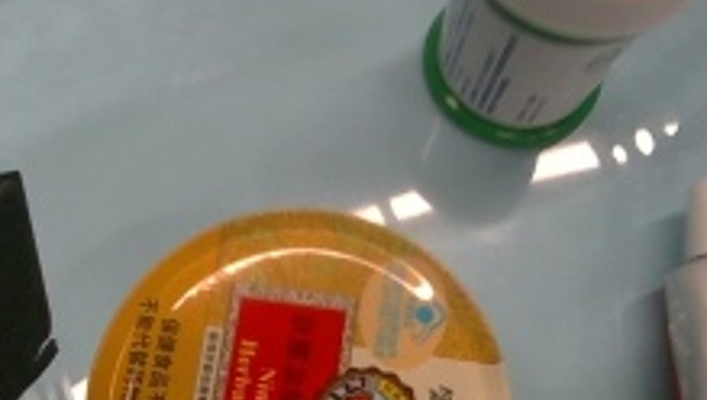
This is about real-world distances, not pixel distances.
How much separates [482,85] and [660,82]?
4.9 cm

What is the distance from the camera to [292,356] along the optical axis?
11.5cm

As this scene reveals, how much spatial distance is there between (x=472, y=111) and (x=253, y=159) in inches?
1.87

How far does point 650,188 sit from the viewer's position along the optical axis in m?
0.152

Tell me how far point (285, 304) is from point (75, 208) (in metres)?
0.059

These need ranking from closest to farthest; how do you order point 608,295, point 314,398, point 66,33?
point 314,398
point 608,295
point 66,33

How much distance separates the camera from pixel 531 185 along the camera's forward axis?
151mm

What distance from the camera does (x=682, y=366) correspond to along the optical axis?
126 mm

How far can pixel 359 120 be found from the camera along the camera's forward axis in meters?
0.156

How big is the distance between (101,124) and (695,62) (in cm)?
13.4

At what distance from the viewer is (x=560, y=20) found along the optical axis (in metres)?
0.112

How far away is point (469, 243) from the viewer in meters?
0.146

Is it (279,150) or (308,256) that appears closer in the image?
(308,256)

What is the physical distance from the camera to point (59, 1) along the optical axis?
0.552 feet

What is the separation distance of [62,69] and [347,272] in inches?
3.44

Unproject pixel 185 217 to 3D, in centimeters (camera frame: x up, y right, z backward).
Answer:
(-0.4, -3.5, -14.7)

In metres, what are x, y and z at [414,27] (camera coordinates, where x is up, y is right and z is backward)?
(0.039, 0.014, -0.165)

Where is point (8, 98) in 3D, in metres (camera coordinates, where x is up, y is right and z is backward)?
(0.023, -0.078, -0.158)

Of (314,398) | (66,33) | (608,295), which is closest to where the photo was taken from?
(314,398)

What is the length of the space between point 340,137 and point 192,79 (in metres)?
0.036

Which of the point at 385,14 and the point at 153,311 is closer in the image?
the point at 153,311

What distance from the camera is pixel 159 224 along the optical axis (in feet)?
0.482
